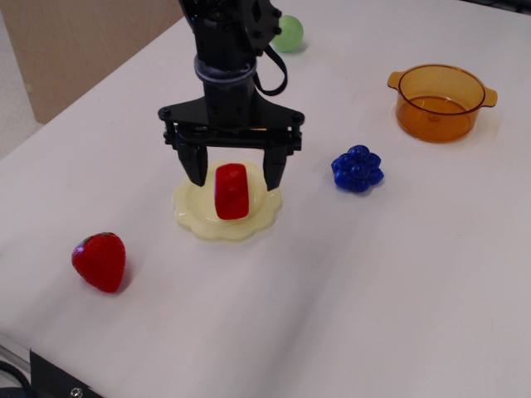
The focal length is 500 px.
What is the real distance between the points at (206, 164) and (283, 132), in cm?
8.0
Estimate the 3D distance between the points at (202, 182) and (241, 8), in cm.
16.0
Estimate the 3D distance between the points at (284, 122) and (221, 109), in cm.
4.5
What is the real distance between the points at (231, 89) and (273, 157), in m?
0.06
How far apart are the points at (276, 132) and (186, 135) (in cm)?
6.5
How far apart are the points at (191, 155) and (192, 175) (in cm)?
2.3
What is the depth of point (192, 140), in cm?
36.4
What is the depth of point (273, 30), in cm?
31.2
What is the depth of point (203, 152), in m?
0.39
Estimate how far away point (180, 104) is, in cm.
36.2
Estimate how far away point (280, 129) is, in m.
0.36
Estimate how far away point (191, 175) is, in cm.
38.8
